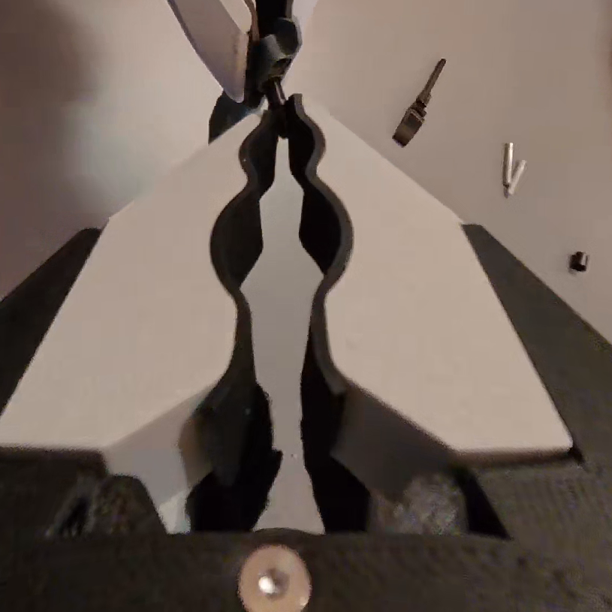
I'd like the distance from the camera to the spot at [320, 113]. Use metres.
Roughly 0.118 m.
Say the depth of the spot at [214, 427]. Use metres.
Roughly 0.075 m.
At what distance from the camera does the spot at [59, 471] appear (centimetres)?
Roughly 6.6 cm.
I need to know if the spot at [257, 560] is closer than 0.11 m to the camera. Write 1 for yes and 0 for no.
1
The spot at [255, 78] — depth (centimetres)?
Roughly 14.6 cm.
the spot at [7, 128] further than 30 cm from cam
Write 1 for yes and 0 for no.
0
